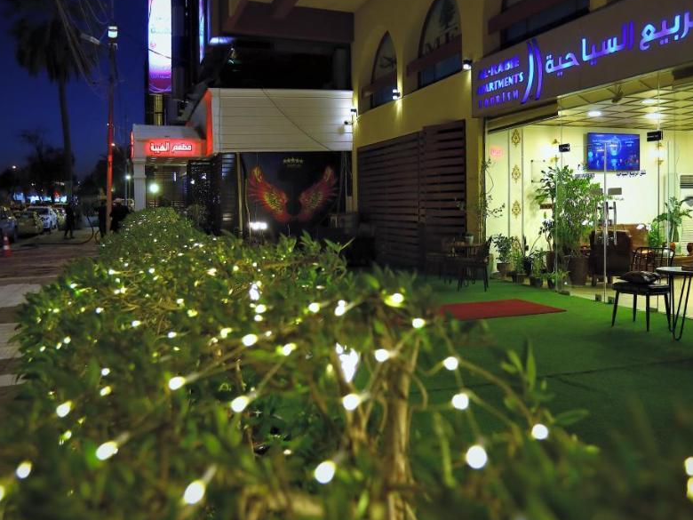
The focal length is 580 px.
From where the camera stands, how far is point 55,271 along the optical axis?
13309 mm

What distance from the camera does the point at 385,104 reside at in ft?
47.9

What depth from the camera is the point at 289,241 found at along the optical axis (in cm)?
384

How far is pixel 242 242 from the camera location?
14.4 ft

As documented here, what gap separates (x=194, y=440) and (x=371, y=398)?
18.8 inches

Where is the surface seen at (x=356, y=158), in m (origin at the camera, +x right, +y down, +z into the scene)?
(0.30, -2.98, 16.67)

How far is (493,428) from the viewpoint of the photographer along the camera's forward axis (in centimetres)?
409

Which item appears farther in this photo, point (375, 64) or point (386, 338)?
point (375, 64)

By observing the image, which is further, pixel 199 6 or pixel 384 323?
pixel 199 6

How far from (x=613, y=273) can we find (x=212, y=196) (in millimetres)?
13668

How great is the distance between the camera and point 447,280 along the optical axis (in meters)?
11.2

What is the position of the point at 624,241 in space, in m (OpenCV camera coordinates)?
(5.13, -0.36, 10.71)

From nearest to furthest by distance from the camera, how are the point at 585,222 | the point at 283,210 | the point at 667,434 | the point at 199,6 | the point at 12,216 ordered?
the point at 667,434, the point at 585,222, the point at 283,210, the point at 199,6, the point at 12,216

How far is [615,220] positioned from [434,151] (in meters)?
3.75

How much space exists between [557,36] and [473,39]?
2455mm

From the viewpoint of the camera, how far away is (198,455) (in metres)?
1.19

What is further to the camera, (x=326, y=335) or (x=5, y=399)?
(x=5, y=399)

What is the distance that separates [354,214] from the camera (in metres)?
15.2

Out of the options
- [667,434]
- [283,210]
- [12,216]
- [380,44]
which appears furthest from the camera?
[12,216]

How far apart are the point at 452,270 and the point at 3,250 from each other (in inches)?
608

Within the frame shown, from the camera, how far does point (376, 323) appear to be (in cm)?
162

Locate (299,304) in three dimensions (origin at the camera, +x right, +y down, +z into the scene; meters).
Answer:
(-0.16, 0.15, 1.99)

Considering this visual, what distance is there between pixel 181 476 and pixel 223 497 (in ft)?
0.32
